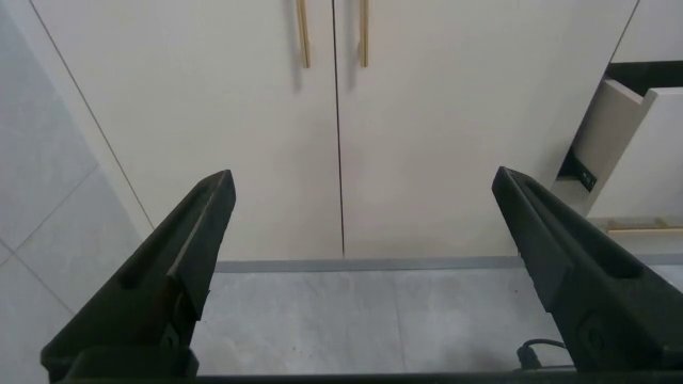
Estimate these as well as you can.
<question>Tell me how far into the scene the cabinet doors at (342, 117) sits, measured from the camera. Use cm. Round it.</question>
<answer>Close to 55 centimetres.</answer>
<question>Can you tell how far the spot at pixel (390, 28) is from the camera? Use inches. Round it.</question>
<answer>It's about 18 inches away.</answer>
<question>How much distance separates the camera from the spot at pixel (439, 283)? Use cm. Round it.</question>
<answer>84 centimetres, roughly.</answer>
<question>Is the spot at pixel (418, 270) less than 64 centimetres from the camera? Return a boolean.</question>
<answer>false</answer>
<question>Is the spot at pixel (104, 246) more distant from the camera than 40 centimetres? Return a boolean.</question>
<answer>true</answer>
